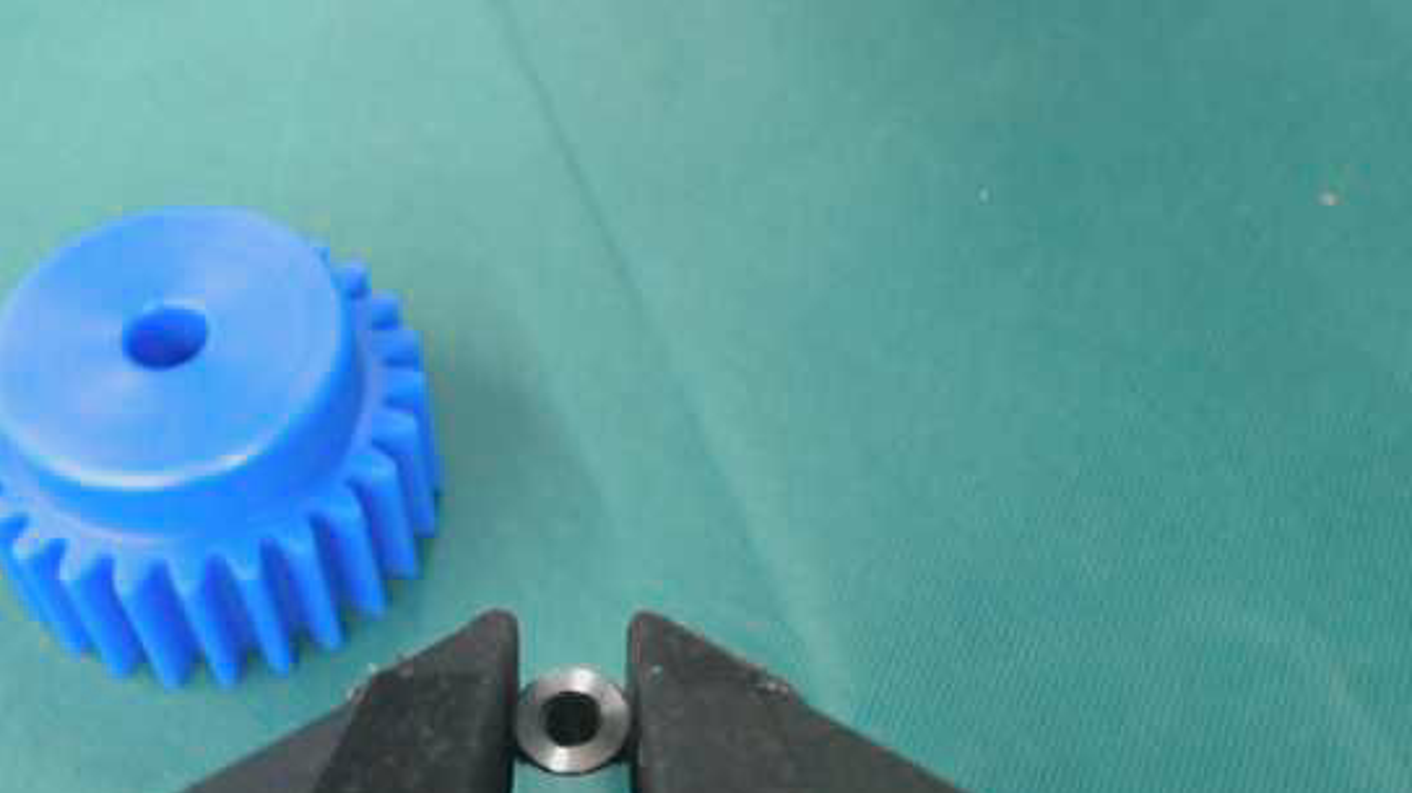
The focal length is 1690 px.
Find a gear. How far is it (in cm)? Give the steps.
Location: (196, 438)
Edges: (96, 230), (298, 635)
Size in pixels = sqrt((298 - 96)^2 + (635 - 230)^2) = 453 px
Physical size: about 7.6 cm
Distance = focal length * physical size / size in pixels = 1690 * 7.6 / 453 = 28.4 cm
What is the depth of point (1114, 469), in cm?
30.2
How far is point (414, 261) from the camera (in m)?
0.337
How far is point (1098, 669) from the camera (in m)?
0.280
